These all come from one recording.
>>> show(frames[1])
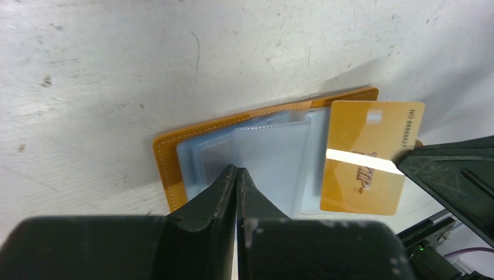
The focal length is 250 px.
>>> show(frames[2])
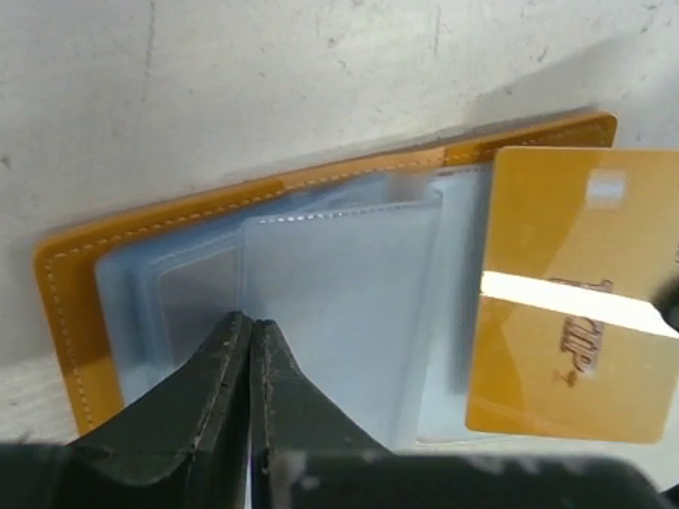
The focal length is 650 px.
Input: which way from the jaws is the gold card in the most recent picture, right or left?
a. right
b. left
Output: a. right
